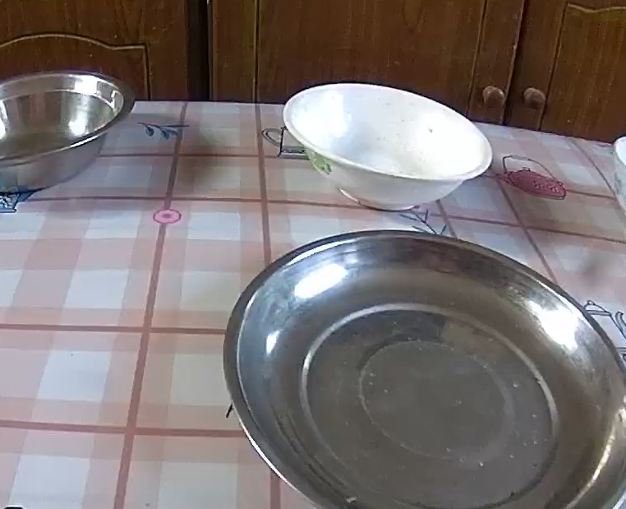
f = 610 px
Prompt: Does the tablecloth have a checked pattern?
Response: Yes, the tablecloth has a checked pattern.

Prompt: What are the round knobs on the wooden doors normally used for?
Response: They are normally used for pulling the doors open and shut.

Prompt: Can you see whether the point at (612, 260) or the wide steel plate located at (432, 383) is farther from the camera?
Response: the point at (612, 260)

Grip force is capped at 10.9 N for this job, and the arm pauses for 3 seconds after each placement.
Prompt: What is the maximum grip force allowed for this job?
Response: The maximum grip force is 10.9 N.

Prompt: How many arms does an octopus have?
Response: Eight arms

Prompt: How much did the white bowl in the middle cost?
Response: I can't tell its price from the photo.

